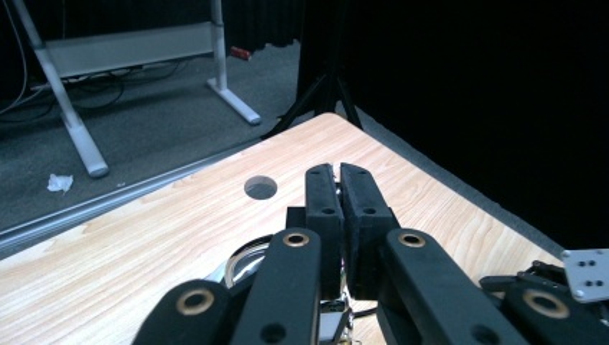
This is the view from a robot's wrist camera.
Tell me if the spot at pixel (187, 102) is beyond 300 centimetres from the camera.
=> no
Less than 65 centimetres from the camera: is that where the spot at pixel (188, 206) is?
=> yes
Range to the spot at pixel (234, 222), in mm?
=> 423 millimetres
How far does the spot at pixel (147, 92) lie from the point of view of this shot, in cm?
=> 168.9 centimetres
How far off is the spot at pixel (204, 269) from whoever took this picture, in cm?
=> 36.9 centimetres
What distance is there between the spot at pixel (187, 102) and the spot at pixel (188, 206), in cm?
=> 139.9 centimetres
